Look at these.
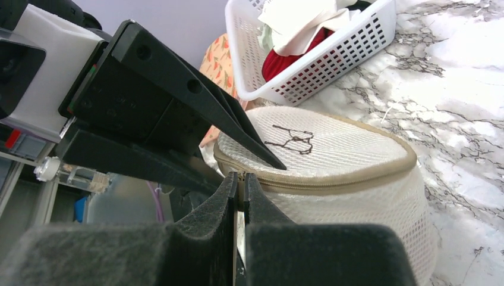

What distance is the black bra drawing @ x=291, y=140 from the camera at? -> 19.3 cm from the camera.
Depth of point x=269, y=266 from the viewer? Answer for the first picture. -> Looks like 3.1 cm.
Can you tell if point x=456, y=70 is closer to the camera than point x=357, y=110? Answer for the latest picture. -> yes
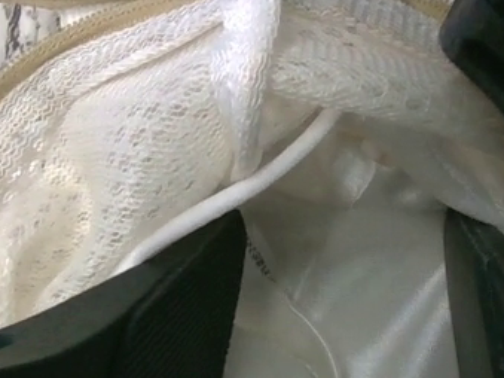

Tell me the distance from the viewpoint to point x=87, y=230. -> 12.8 cm or so.
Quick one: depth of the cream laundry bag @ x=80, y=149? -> I'd estimate 12.9 cm.
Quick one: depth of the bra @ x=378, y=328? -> Estimated at 14.8 cm.
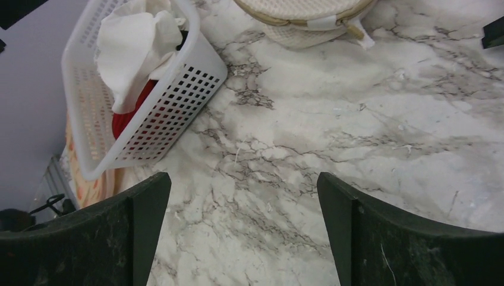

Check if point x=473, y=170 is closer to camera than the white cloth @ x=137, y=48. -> yes
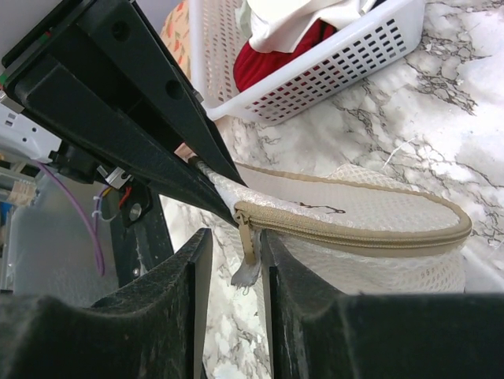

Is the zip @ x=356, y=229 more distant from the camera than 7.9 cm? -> yes
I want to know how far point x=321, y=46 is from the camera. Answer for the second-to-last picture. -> Looks like 29.5 cm.
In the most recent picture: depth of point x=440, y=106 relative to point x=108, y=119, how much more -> Estimated 17.2 cm.
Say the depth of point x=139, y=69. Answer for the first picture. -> I'd estimate 13.6 cm.
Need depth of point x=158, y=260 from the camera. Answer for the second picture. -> It's about 11.4 cm away.
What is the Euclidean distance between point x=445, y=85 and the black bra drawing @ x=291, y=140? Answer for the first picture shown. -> ~24.5 cm
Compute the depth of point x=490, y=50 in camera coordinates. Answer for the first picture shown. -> Point x=490, y=50 sits about 29.3 cm away.
